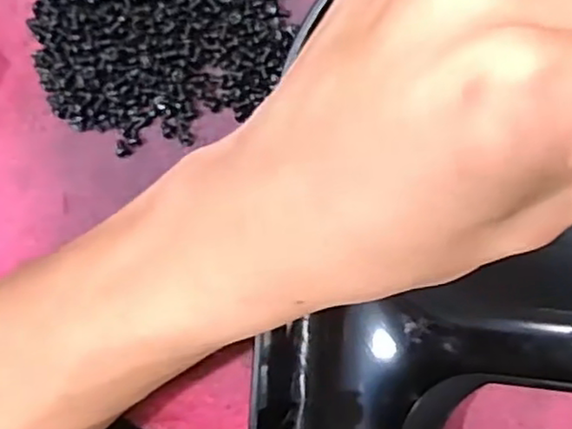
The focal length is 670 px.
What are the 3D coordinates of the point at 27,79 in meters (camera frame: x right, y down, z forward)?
(-0.094, -0.050, 0.261)

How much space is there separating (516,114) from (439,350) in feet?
0.437

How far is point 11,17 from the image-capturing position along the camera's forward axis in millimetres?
262

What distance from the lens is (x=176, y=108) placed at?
0.805 ft

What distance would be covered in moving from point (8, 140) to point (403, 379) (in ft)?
0.557

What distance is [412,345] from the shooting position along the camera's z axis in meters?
0.224

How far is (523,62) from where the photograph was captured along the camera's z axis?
0.106 meters

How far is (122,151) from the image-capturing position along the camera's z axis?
0.252 metres

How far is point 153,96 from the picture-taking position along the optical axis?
0.809 ft

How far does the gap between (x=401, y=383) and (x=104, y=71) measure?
0.491ft

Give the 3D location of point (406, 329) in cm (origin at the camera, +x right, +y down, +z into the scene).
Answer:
(4.2, 4.0, 22.5)

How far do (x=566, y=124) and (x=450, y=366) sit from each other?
13.2 centimetres

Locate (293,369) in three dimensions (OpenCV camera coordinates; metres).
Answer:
(0.004, 0.053, 0.226)

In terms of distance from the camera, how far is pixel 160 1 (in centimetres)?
24.3

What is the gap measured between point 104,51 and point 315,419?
5.75 inches

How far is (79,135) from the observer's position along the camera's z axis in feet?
0.838

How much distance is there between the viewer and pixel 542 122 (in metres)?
0.109
